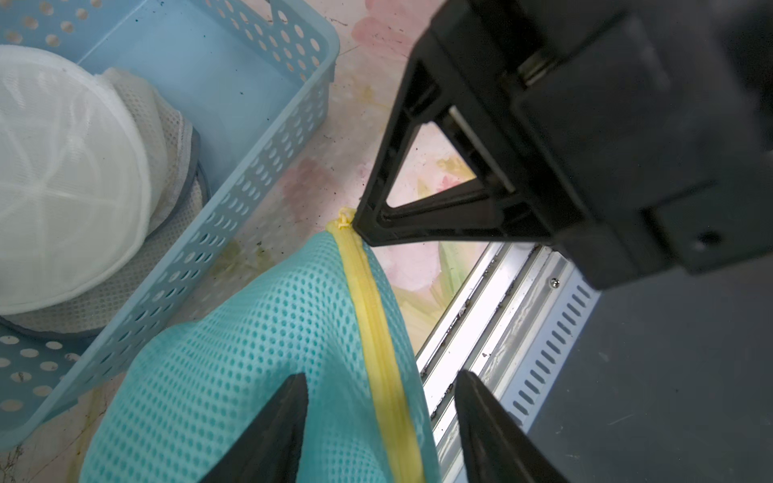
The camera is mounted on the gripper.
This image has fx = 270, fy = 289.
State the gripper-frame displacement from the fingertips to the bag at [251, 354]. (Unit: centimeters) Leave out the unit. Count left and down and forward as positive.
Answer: [4.5, -1.1, 0.4]
